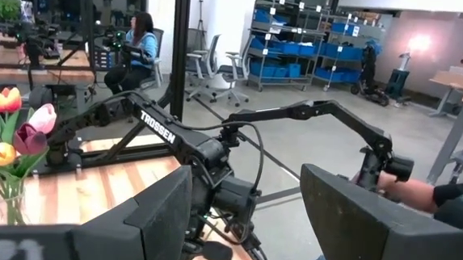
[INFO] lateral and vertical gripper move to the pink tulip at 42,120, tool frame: 0.282 metres to the left; 0.062 metres down.
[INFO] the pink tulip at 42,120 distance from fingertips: 0.396 metres.
